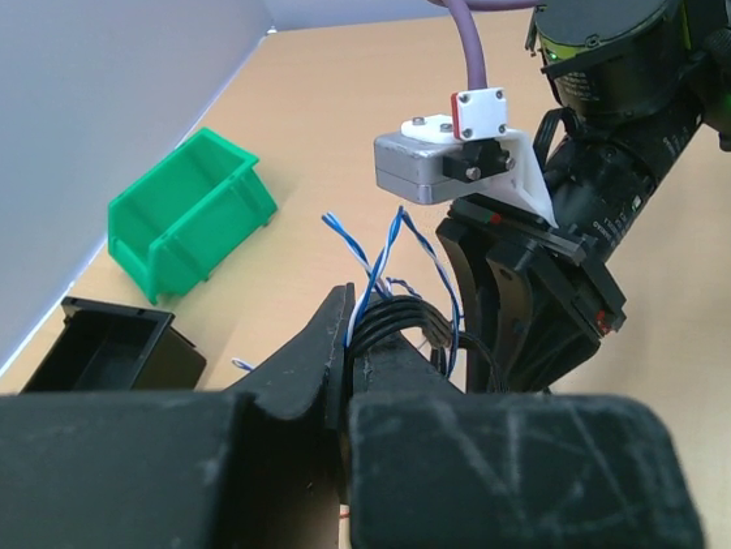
Need the green plastic bin at (188, 213)'s length. Reply in plain English. I'd put the green plastic bin at (188, 213) at 191 mm.
Report the point-to-point distance between the black plastic bin at (112, 347) and the green plastic bin at (188, 213). Reply in plain English. Close to 164 mm.
